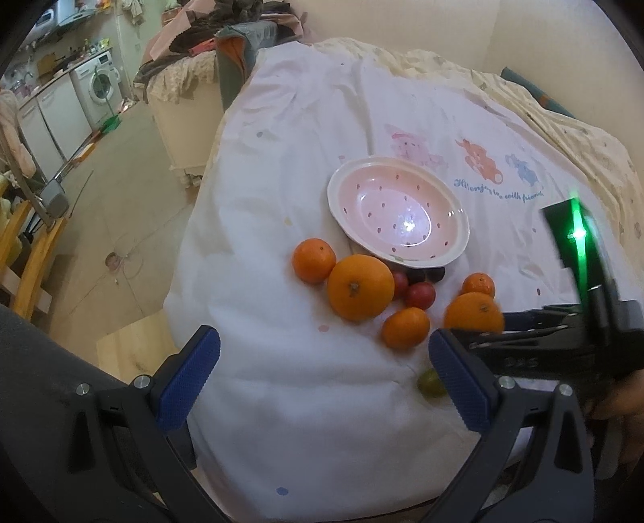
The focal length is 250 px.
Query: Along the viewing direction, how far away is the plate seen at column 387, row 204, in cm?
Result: Roughly 34.0cm.
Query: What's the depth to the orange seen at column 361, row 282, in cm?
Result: That's 21.2cm.
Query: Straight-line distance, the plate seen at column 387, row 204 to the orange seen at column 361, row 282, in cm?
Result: roughly 17.2cm
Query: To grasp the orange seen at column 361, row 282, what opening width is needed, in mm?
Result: Around 61mm across.
